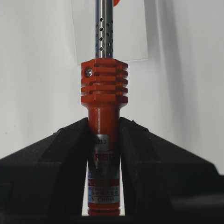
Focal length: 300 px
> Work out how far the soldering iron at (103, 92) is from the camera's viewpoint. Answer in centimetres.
14.8 centimeters
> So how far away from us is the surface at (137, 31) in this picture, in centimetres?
23.2 centimeters
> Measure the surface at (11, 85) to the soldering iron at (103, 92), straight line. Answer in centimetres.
12.1 centimeters
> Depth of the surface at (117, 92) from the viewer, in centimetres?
15.2 centimeters
